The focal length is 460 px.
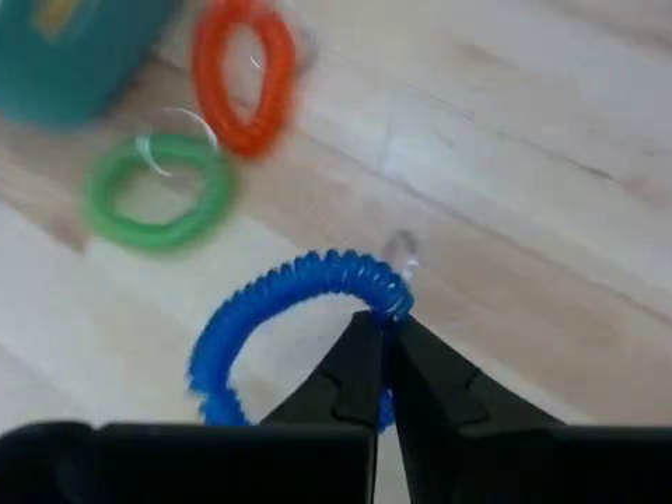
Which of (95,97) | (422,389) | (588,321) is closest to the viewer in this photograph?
(422,389)

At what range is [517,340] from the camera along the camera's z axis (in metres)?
0.141

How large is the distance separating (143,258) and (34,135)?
7.4cm

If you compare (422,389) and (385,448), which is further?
(385,448)

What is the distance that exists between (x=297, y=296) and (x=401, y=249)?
0.173ft

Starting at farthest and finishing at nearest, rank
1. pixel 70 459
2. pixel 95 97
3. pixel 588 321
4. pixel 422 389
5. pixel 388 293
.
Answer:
pixel 95 97 → pixel 588 321 → pixel 388 293 → pixel 422 389 → pixel 70 459

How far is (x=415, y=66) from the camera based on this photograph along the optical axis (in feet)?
0.530

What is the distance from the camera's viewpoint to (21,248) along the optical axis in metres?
0.178

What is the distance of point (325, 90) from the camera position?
16.6cm

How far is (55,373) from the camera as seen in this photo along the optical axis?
0.167 m

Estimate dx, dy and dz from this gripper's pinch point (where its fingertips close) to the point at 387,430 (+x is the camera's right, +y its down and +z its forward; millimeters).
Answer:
(4, 37, 36)

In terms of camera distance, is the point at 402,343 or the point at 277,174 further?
the point at 277,174

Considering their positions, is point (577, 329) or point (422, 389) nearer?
point (422, 389)

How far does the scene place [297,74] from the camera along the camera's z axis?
0.554 feet

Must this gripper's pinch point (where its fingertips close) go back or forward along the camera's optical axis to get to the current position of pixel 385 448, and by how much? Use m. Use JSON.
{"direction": "forward", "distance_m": 0.035}

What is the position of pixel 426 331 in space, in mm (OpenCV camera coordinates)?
(19, 16, 93)

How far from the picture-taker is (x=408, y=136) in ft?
0.518

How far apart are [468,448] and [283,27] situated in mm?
161

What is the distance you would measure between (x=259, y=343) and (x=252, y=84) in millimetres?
96

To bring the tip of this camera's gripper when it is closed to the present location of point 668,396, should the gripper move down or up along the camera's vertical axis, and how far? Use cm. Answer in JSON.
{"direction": "down", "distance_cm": 2.3}

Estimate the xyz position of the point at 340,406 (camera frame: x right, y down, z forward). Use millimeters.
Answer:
(1, 22, 63)

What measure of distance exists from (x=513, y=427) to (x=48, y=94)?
0.159 meters

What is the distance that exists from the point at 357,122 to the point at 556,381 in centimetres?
10.7

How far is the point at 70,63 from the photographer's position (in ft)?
0.472

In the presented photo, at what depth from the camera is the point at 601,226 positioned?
14.2cm

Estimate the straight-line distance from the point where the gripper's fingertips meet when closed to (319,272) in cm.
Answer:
2.1

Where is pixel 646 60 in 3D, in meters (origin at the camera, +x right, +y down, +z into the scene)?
(0.102, -0.063, 0.148)
